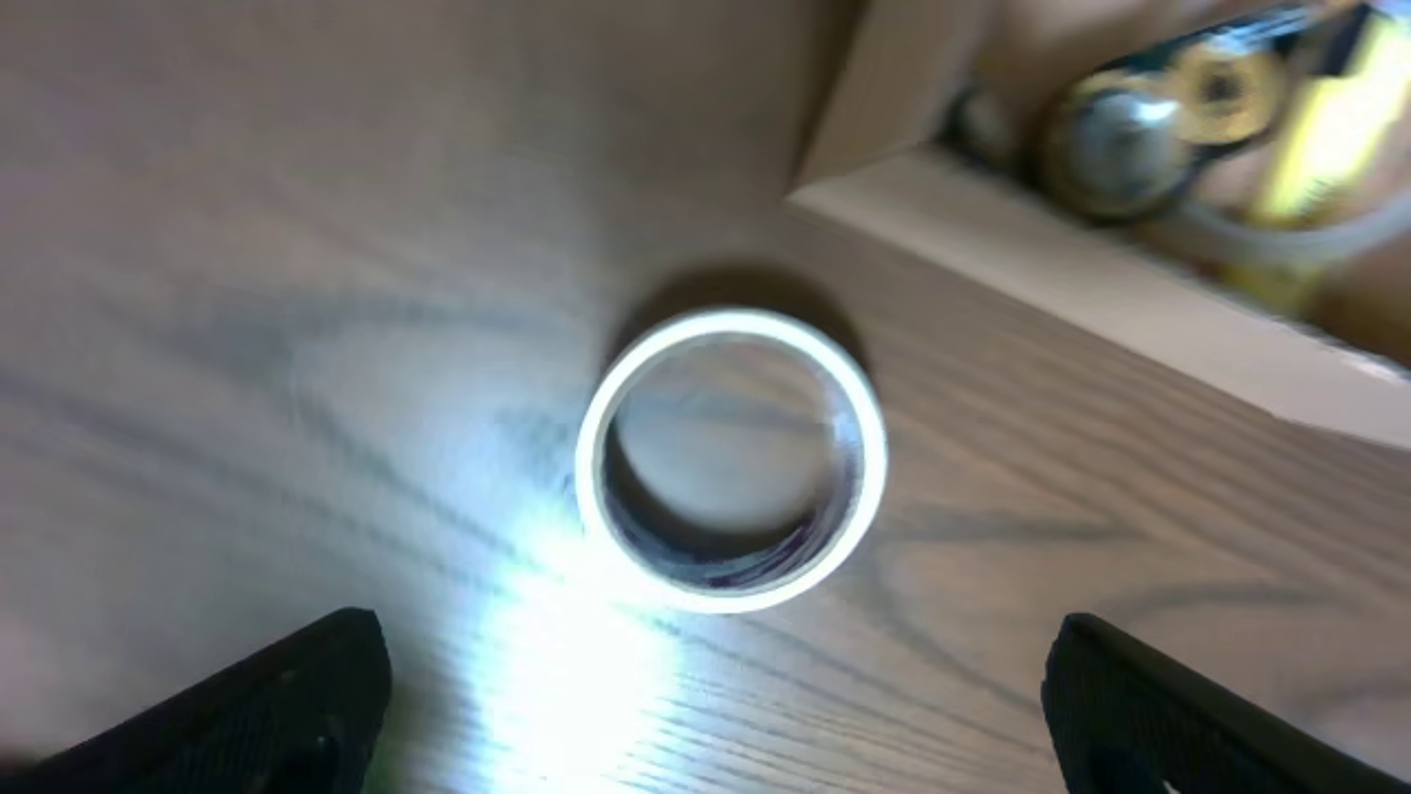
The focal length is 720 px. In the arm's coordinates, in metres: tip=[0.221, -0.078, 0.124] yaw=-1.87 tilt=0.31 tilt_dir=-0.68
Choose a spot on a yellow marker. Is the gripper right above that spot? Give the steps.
Yellow marker: pixel (1350, 102)
Spot straight below the gripper: (658, 431)
Offset right in the image ≈ 0.205 m
Offset up in the image ≈ 0.102 m
Image right, in the arm's axes = (cos(yaw), sin(yaw)) = (cos(-1.87), sin(-1.87)) = (-0.295, -0.956)
Image up, in the arm's axes = (-sin(yaw), cos(yaw)) = (0.956, -0.295)
Move = offset right × image right + offset up × image up = 0.205 × (-0.295, -0.956) + 0.102 × (0.956, -0.295) = (0.037, -0.226) m
Goal = tip + move = (0.221, -0.078) + (0.037, -0.226) = (0.258, -0.304) m
Length of the move = √(0.037² + (-0.226)²) = 0.229 m
Lined up (within 0.02 m)? 0.229 ≥ 0.02, so no
